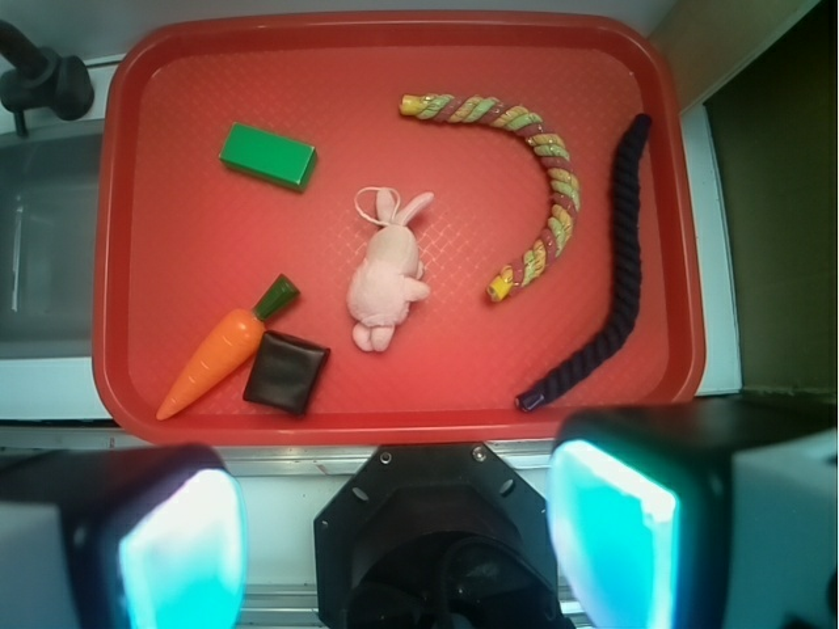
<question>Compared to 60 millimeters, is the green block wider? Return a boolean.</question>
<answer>false</answer>
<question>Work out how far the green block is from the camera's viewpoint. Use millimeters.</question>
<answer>approximately 284 millimeters</answer>
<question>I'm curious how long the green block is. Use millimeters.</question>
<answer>approximately 63 millimeters</answer>
